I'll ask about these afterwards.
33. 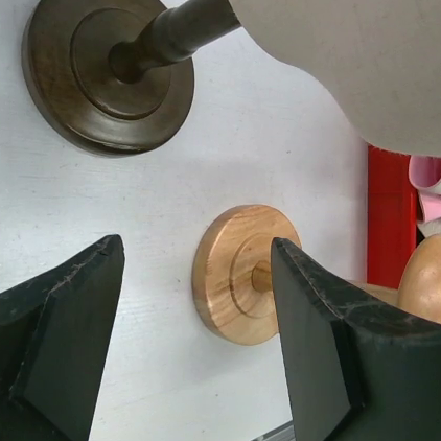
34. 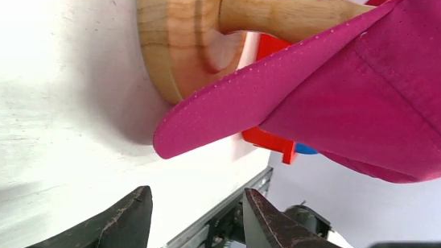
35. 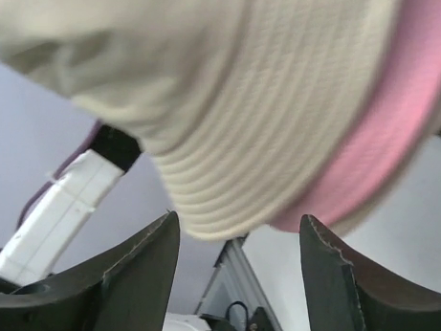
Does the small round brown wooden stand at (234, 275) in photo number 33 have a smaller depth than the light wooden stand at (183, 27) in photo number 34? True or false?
False.

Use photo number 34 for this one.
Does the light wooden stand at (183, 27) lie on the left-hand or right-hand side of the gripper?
Left.

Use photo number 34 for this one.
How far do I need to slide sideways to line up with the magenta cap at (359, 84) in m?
0.078 m to the right.

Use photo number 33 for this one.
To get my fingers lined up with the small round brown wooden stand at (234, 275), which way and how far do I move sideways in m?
0.029 m to the right.

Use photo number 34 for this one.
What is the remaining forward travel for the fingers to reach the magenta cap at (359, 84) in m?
0.043 m.

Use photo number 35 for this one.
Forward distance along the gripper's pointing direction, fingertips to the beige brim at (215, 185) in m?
0.037 m.

